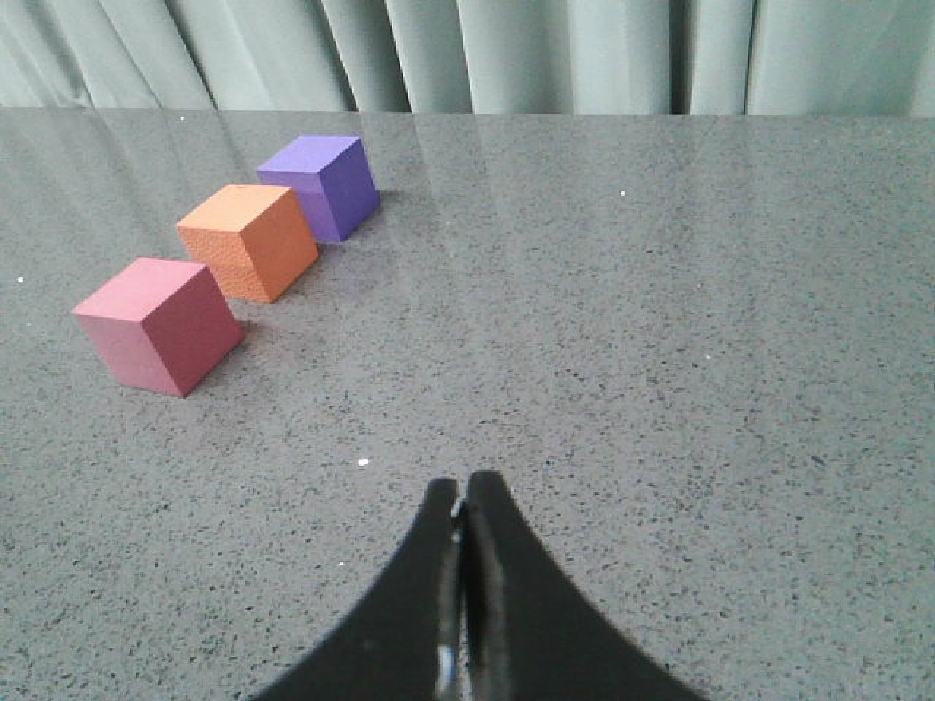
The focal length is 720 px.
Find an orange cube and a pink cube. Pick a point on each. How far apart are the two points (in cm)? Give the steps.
Orange cube: at (249, 232), depth ≈ 47.9 cm
Pink cube: at (161, 324), depth ≈ 42.0 cm
Offset in the image plane ≈ 7.0 cm
Depth offset = 47.9 − 42.0 = 5.9 cm
Straight-line distance = √(offset in the image plane² + depth offset²) = √(7.0² + 5.9²) = 9.2 cm
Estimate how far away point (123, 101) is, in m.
0.952
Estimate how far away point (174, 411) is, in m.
0.432
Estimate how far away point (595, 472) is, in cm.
33.5
